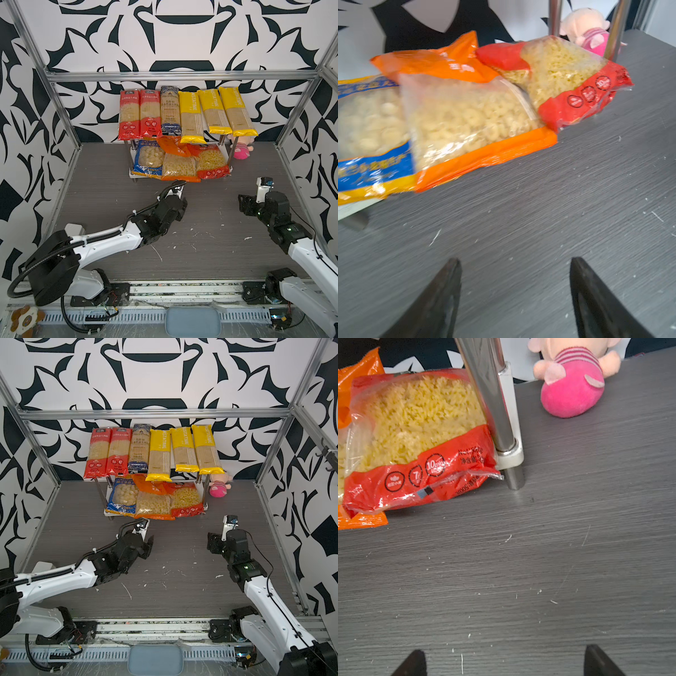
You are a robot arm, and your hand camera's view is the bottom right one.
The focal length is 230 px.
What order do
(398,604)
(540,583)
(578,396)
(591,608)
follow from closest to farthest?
1. (591,608)
2. (540,583)
3. (398,604)
4. (578,396)

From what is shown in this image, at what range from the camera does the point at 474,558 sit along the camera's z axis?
286 mm

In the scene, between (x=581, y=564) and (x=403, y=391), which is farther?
(x=403, y=391)

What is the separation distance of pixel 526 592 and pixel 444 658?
0.349ft

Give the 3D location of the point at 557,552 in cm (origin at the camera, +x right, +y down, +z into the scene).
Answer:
(5.8, 5.0, 26.8)

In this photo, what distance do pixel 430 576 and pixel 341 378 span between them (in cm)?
31.5

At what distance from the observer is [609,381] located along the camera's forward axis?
41.1cm

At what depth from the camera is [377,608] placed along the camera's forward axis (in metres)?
0.278

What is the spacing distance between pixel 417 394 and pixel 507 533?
0.614 ft

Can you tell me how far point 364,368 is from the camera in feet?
1.194

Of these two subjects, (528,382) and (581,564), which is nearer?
(581,564)

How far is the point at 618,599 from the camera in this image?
226 mm

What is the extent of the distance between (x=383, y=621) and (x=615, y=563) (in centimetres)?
27.3

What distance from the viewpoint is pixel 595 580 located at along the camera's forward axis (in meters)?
0.241

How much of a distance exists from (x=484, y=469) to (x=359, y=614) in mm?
230

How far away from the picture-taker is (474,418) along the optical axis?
10.39 inches

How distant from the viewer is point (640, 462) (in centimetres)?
31.0

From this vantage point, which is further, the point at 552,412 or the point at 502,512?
the point at 552,412

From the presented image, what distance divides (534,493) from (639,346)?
14.19 inches

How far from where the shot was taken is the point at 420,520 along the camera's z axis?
1.106ft

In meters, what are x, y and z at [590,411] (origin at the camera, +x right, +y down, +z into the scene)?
(0.134, -0.141, 0.381)

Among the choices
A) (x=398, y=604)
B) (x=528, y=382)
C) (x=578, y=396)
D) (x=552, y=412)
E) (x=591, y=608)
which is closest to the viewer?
(x=591, y=608)

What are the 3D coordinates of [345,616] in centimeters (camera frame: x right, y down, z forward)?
(-20.1, 12.9, 28.1)
